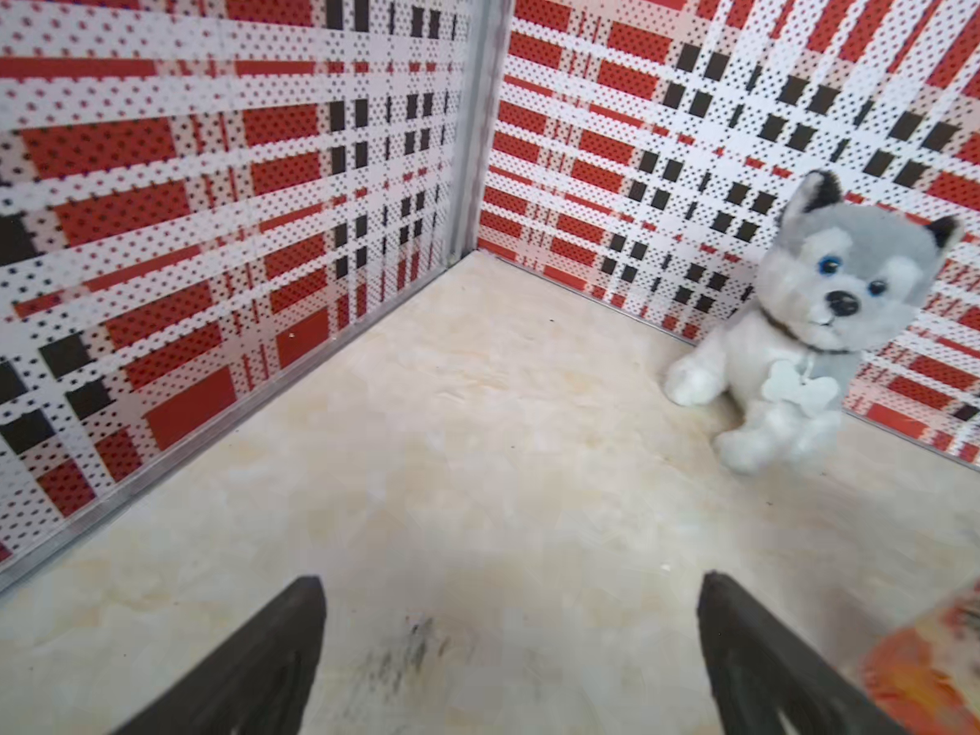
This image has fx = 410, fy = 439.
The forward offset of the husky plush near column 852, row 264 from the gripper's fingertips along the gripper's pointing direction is 24.4 centimetres.
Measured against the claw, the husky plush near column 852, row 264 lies right.
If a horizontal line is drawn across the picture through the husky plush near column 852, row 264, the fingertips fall below it.
